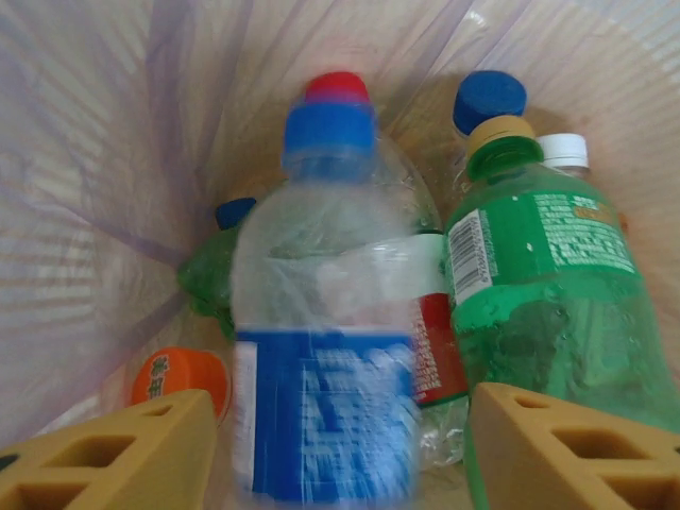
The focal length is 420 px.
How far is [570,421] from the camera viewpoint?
0.234 feet

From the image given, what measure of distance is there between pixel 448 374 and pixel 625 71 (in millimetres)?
143

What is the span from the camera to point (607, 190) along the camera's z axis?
7.91 inches

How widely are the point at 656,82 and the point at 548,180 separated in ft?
0.231

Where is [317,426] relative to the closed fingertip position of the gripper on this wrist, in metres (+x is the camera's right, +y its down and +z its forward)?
(-0.006, 0.013, 0.019)

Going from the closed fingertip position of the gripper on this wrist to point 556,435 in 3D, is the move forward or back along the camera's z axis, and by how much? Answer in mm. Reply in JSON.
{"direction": "back", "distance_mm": 24}

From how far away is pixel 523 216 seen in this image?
5.43 inches

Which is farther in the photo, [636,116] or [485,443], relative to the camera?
[636,116]

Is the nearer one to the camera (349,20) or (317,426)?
(317,426)

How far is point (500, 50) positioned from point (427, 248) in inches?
3.69

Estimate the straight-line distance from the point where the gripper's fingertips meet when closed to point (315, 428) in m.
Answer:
0.024

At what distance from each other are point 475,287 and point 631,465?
0.084 meters

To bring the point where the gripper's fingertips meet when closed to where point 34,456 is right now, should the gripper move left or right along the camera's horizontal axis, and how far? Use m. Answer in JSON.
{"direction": "left", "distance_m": 0.048}

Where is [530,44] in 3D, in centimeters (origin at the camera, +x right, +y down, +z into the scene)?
(8.1, -8.6, 17.0)

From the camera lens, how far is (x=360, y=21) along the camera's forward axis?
15.5 centimetres

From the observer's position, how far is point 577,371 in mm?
117

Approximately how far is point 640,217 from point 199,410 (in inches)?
8.00

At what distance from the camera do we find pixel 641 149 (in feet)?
0.595

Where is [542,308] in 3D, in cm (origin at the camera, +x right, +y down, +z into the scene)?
(6.3, 1.7, 12.5)

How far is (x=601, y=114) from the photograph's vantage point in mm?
189

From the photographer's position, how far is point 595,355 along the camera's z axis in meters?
0.117

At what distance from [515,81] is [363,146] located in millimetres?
82

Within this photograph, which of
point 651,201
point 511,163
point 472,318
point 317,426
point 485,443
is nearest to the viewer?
point 485,443

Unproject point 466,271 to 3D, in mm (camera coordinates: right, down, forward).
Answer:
(46, 7, 146)

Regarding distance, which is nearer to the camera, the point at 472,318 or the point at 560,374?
the point at 560,374

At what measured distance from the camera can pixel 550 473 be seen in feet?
0.199

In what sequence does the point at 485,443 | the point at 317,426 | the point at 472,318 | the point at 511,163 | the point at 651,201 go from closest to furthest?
the point at 485,443, the point at 317,426, the point at 472,318, the point at 511,163, the point at 651,201
